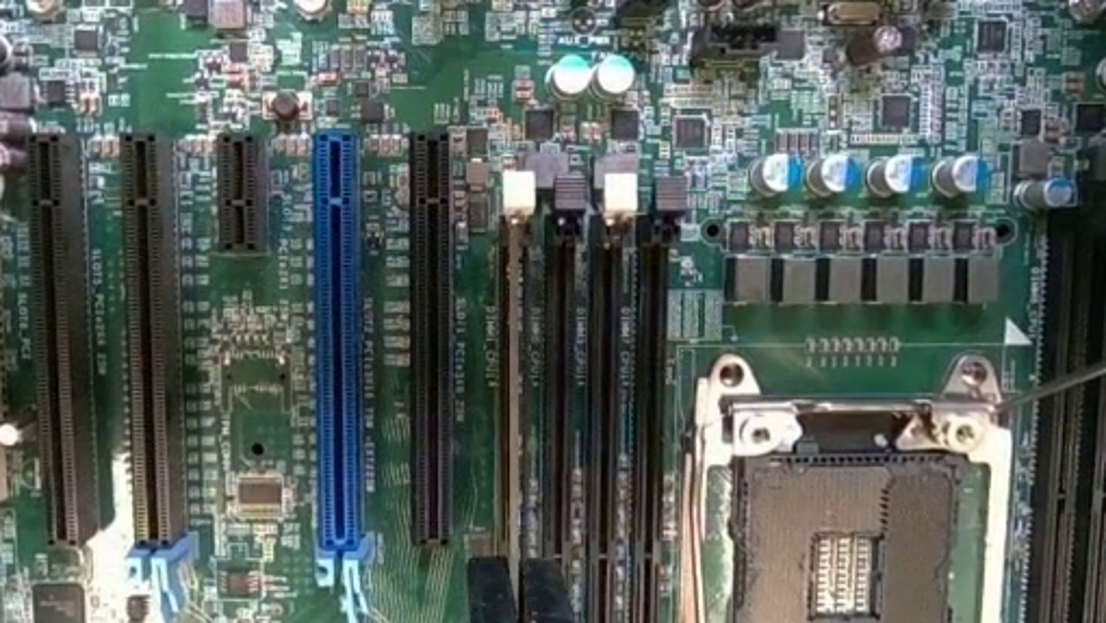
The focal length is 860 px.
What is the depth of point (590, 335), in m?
0.19
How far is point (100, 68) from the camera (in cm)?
18.4
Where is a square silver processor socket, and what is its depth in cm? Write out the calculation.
Pixel: (840, 561)
Edges: (679, 522), (1007, 522)
Size in the image = 1007 − 679 = 328 px
Actual size ≈ 7.7 cm
Distance = focal length × actual size ÷ size in the image = 860 × 7.7 ÷ 328 = 20.2 cm
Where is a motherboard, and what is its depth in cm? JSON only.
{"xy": [254, 443], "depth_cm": 19.2}
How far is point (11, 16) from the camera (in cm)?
18.2
